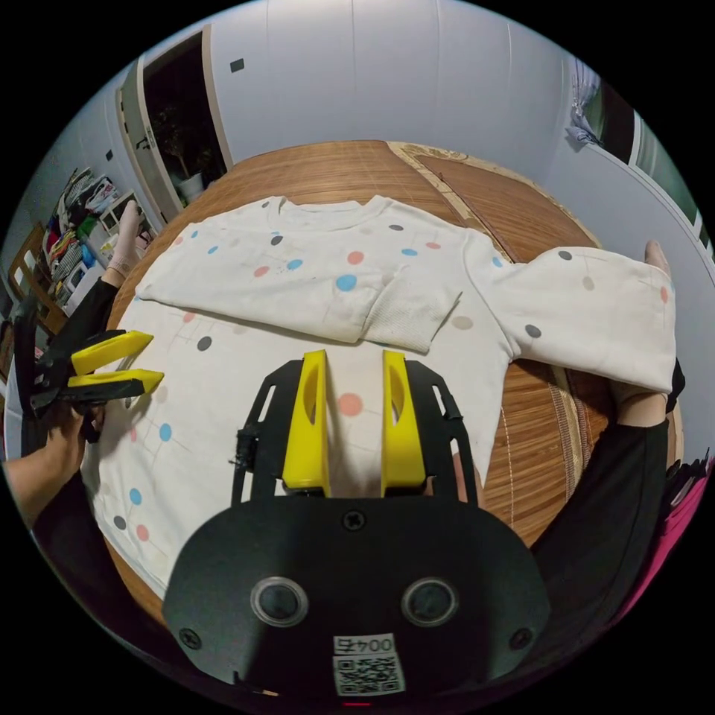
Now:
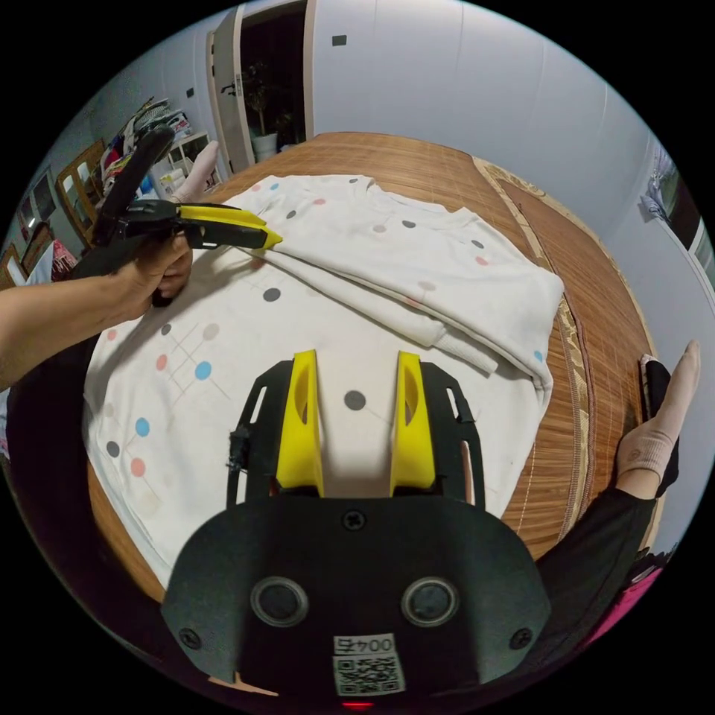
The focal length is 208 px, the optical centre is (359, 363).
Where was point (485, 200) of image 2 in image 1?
[402, 181]
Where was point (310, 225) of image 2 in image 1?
[229, 262]
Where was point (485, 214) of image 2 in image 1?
[402, 195]
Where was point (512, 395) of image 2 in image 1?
[461, 368]
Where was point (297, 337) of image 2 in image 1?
[233, 377]
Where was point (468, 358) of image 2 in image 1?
[403, 346]
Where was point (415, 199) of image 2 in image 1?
[329, 202]
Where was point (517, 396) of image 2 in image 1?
[468, 368]
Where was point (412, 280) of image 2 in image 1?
[325, 287]
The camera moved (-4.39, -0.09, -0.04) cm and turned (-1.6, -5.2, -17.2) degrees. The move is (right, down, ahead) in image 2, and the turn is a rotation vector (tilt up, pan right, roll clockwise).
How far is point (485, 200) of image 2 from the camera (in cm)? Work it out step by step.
Match in image 1: (402, 181)
Lens distortion: too large to triangulate
Depth ≈ 37.6 cm
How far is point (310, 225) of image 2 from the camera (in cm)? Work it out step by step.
Match in image 1: (229, 262)
Lens distortion: too large to triangulate
Depth ≈ 25.4 cm
